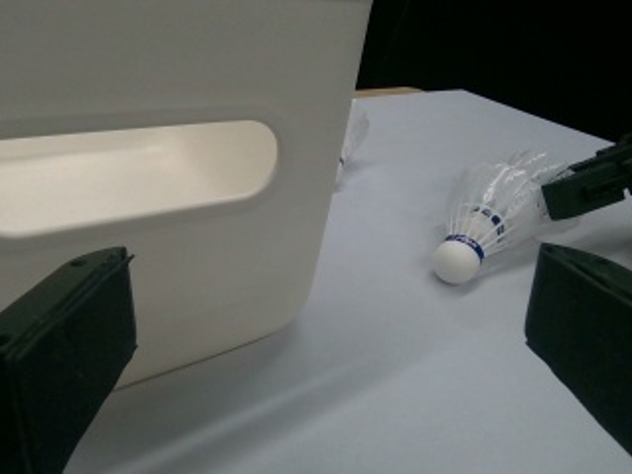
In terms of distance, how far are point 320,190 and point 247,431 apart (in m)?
0.097

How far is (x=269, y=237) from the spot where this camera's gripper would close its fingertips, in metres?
0.049

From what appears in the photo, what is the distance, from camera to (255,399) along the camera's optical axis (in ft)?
0.575

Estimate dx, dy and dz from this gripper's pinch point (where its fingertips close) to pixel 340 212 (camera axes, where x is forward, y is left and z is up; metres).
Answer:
(0.204, -0.016, 0.026)

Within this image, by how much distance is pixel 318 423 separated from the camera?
17.1cm

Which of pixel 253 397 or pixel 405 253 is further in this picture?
pixel 405 253

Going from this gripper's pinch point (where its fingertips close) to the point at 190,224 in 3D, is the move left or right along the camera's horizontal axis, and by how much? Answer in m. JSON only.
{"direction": "left", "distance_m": 0.041}

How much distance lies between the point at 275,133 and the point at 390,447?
0.126m

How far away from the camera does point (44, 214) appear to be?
25.0 centimetres

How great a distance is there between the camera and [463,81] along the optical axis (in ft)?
4.122

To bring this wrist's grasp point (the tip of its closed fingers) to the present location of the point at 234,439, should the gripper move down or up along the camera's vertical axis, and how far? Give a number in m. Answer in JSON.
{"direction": "down", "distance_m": 0.069}

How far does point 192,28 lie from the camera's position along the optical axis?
0.102 metres

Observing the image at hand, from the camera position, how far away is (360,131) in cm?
37.3

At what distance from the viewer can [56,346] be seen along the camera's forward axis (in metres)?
0.063

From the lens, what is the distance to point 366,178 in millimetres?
375

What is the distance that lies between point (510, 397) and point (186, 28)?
0.196m

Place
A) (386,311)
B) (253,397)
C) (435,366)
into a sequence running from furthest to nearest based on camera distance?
1. (386,311)
2. (435,366)
3. (253,397)

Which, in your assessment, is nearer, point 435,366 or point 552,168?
point 435,366

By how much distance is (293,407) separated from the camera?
0.175 m

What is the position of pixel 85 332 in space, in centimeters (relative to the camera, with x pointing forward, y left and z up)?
(7.2, 4.0, -1.7)

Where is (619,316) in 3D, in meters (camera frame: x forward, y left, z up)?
(0.073, -0.049, -0.013)

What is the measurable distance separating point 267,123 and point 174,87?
32mm

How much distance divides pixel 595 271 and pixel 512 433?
13.0cm

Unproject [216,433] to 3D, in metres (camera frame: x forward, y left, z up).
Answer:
(0.160, 0.038, -0.075)

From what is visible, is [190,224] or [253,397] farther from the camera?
[253,397]

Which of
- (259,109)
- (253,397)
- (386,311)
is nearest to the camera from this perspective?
(259,109)
